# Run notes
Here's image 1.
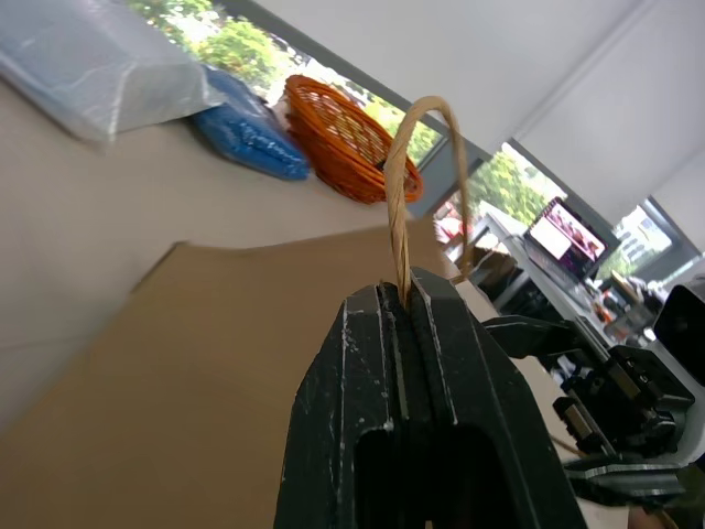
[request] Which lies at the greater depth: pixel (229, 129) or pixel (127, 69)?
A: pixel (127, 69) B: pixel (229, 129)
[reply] B
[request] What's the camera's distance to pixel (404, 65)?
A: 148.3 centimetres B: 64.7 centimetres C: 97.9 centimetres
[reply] C
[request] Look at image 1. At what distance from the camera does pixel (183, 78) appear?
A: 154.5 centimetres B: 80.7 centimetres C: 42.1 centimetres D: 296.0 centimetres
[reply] C
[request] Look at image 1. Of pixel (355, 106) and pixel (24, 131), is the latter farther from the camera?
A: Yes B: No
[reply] B
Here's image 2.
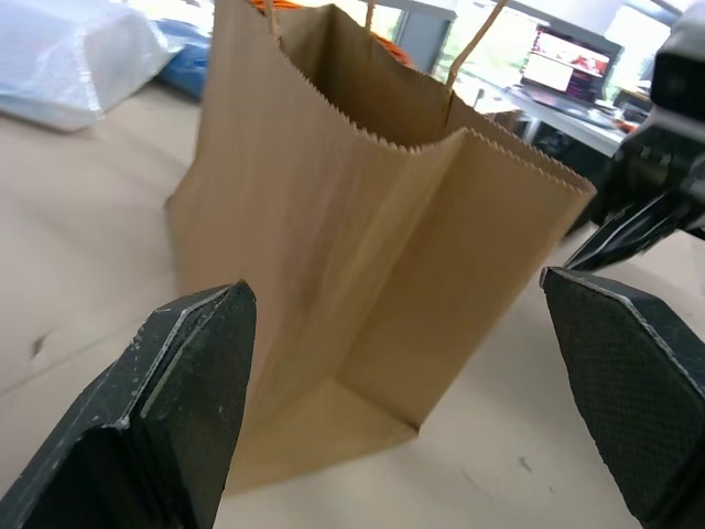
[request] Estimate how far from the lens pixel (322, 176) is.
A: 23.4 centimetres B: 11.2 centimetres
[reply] B
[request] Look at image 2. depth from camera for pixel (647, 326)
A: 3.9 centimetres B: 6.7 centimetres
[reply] B
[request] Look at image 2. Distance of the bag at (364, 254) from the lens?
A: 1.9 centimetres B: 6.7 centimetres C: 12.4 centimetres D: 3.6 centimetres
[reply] C
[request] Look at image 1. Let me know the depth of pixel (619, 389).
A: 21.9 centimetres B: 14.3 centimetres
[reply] A
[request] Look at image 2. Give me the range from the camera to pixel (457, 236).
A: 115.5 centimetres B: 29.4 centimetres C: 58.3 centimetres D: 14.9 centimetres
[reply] D
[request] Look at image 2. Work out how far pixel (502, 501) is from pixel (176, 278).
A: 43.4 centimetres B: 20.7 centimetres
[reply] B
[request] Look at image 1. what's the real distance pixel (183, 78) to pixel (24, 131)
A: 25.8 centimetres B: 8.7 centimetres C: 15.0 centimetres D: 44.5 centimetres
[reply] C
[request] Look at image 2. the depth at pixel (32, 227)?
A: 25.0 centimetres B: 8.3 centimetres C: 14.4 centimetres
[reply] A
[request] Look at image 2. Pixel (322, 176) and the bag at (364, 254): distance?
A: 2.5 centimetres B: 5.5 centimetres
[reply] A
